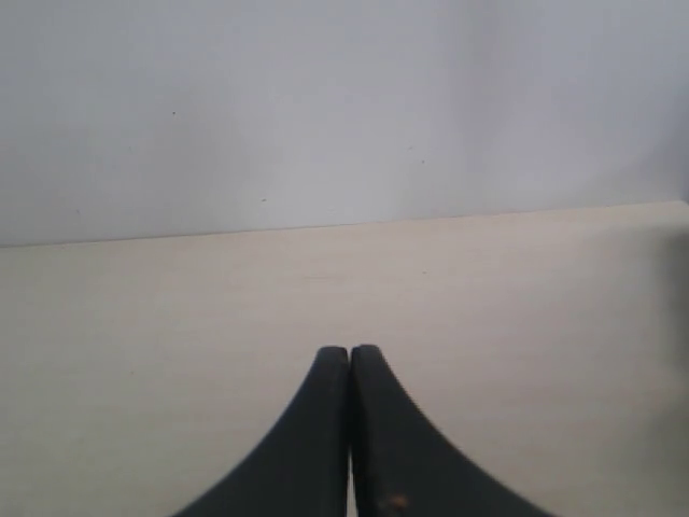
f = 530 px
<question>I'm checking: the point at [352, 156] further than 91cm from the camera? Answer yes or no.</question>
<answer>no</answer>
<question>The point at [603, 436] and the point at [343, 155]: how much farther off is the second one? Report lengths in cm.</question>
<answer>29.7cm</answer>
<question>How distant is the point at [660, 274] from the point at [603, 436]? Report lengths in cm.</question>
<answer>25.4cm</answer>
<question>Tell me the distance between the camera and the point at [188, 466]. Report lengths in cm.</question>
<answer>37.2cm</answer>
<question>Please report the distance between the lens and the point at [462, 477]. Report lengths in cm.</question>
<answer>6.9cm</answer>
<question>Where along the depth axis is the point at [660, 274], counting from the camera? Report lengths in cm.</question>
<answer>55.3cm</answer>
